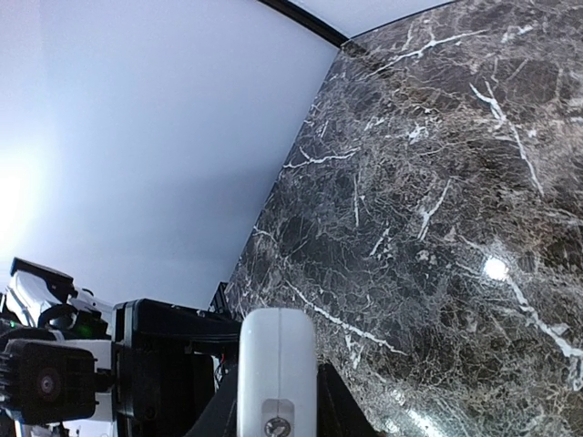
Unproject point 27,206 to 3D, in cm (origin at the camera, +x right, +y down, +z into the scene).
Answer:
(-63.5, -3.3, 59.8)

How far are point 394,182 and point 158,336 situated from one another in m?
0.315

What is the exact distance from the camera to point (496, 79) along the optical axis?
26.0 centimetres

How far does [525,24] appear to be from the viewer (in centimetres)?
22.9

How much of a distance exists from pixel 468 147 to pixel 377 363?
240mm

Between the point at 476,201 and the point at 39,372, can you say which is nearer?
the point at 39,372

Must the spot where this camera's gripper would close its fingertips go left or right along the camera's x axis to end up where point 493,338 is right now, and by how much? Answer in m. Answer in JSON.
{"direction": "right", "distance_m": 0.163}

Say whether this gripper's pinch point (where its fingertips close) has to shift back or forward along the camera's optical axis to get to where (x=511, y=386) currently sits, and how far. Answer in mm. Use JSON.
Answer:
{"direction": "forward", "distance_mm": 68}

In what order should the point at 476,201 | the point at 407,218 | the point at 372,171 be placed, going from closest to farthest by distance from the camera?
the point at 476,201 < the point at 407,218 < the point at 372,171

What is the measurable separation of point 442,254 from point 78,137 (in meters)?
0.744

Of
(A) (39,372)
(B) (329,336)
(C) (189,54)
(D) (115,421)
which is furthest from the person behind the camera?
(C) (189,54)

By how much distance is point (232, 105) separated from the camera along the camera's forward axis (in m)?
0.698

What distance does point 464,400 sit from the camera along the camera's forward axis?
7.47 inches

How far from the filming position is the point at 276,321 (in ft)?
0.228

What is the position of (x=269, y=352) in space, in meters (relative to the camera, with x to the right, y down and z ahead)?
(-0.003, 0.029, 0.065)

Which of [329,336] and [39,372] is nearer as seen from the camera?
[39,372]

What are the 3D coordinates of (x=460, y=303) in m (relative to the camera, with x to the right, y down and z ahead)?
(0.152, 0.072, 0.232)

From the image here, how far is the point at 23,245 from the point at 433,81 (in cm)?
94.3

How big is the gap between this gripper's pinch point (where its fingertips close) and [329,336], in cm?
29.8

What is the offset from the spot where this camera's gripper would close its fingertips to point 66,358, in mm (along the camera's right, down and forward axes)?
(-96, 10, 12)

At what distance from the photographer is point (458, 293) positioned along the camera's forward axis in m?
0.237

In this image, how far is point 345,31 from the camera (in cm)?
67.6

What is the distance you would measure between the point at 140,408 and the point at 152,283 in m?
0.672

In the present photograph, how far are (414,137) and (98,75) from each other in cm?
66.6

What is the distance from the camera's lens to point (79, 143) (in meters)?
0.608

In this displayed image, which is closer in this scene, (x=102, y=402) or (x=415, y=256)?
(x=102, y=402)

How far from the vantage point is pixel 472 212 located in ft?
0.828
